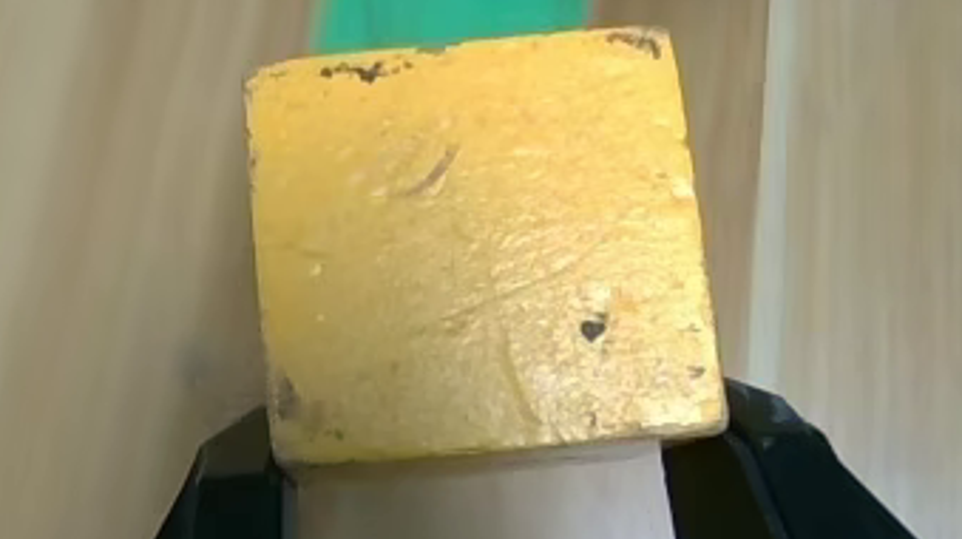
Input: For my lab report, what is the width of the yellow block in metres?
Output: Just about 0.042 m.
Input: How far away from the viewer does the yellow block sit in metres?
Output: I'd say 0.107 m.
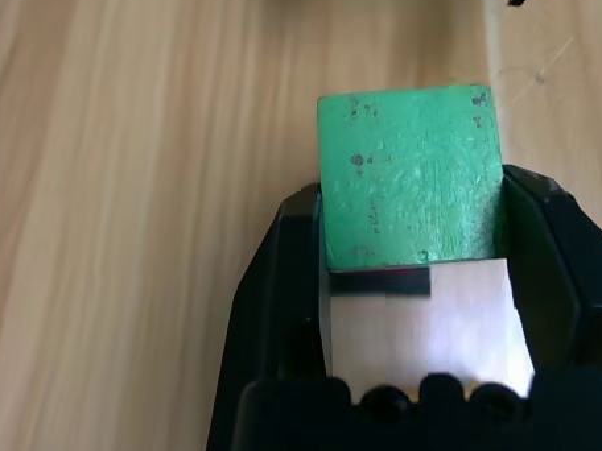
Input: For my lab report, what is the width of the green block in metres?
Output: Just about 0.041 m.
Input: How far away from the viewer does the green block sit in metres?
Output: I'd say 0.120 m.
